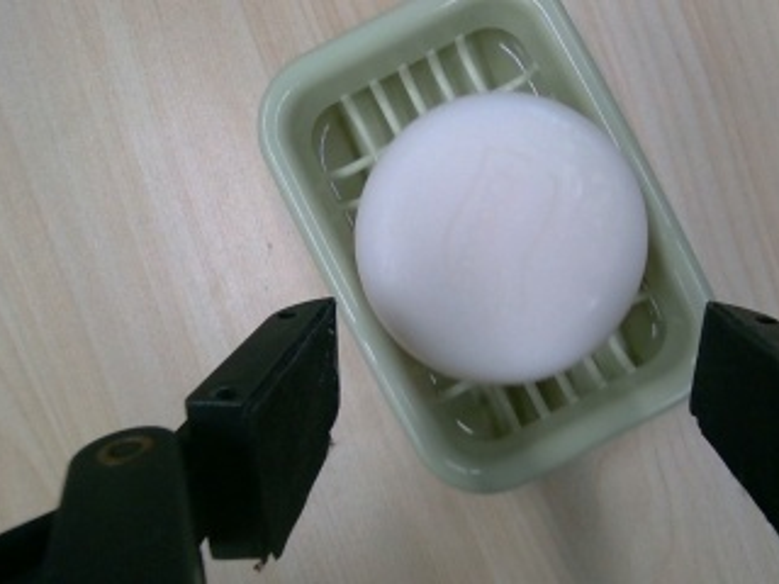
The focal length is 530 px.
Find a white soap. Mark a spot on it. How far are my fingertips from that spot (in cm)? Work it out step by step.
Where the fingertips would meet: pixel (505, 322), depth ≈ 11.2 cm
White soap: pixel (502, 225), depth ≈ 10.9 cm
Ahead = object depth − fingertip depth = 10.9 − 11.2 = -0.3 cm
Right of the fingertips ≈ -0.1 cm
Down from the fingertips ≈ -2.0 cm
Straight-line distance = √(ahead² + right² + down²) = √((-0.3)² + (-0.1)² + (-2.0)²) = 2.0 cm
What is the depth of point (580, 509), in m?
0.166
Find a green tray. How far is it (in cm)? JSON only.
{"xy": [444, 49], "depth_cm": 15.0}
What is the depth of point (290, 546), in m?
0.167
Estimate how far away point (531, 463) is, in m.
0.132
